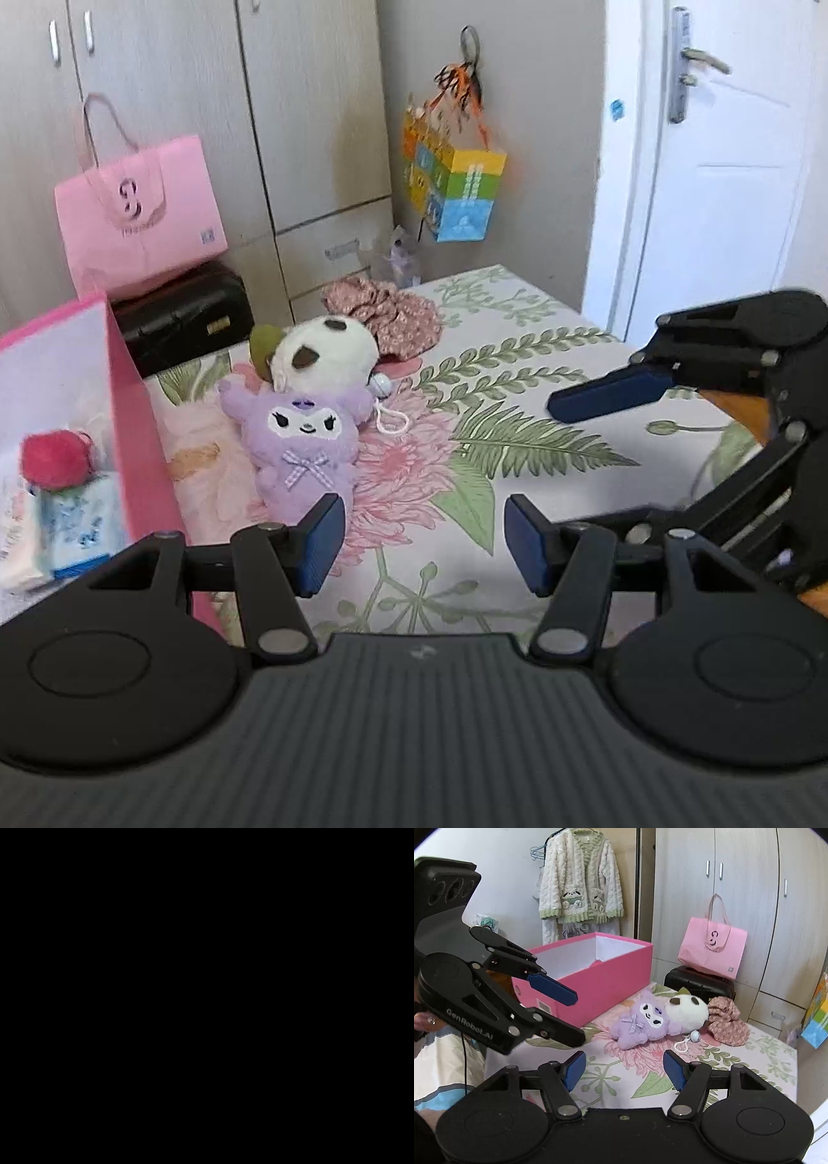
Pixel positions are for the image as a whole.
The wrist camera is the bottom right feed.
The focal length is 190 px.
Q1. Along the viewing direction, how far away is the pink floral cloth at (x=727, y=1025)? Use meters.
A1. 0.313 m

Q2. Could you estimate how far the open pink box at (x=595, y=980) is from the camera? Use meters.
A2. 0.334 m

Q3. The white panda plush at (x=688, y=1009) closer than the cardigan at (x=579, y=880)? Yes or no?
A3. yes

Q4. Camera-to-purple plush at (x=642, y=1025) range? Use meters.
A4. 0.308 m

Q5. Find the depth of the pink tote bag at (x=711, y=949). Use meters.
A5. 0.836 m

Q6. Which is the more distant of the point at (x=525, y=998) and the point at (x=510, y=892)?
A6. the point at (x=510, y=892)

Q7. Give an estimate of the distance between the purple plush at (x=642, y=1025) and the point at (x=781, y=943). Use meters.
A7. 0.937 m

